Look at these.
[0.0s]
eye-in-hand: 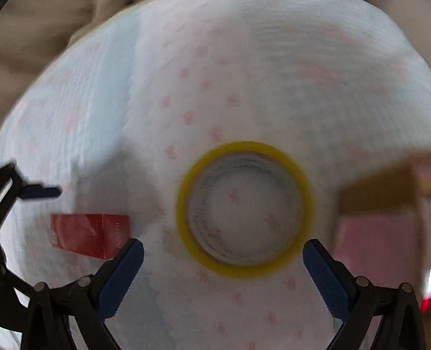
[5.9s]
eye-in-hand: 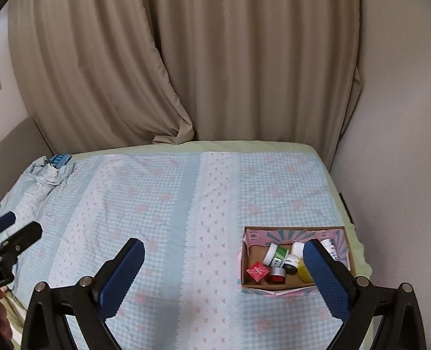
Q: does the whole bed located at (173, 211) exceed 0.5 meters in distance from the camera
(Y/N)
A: Y
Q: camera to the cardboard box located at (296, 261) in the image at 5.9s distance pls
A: 0.443 meters
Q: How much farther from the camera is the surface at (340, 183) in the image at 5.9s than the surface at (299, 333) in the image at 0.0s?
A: 0.760 meters
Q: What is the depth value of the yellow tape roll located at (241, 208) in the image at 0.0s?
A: 0.157 meters
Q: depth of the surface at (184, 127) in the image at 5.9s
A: 0.938 meters
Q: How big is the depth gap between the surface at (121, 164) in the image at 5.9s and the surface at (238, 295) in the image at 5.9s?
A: 0.450 meters
